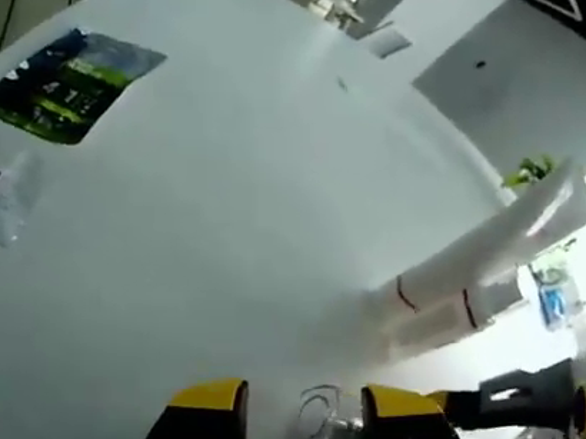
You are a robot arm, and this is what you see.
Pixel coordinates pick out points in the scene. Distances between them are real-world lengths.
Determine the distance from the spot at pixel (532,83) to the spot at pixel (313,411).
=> 3.467 m.
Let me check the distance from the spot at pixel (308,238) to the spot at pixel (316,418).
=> 0.131 m.
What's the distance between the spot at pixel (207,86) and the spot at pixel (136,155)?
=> 0.126 m.
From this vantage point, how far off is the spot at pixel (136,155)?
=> 0.184 m.
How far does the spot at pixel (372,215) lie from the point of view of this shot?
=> 0.308 m.
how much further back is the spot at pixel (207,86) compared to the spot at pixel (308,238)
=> 0.040 m.
